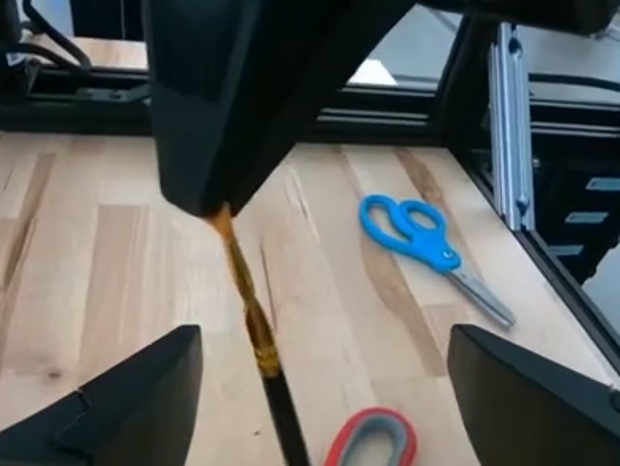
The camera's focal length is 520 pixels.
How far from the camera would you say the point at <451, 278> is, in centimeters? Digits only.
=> 31.2
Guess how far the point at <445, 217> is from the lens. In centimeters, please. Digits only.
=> 36.4
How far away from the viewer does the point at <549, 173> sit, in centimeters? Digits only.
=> 48.6
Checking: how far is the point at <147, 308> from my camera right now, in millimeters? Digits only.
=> 254
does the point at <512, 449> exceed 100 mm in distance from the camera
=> no
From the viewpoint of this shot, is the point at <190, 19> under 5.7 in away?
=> yes
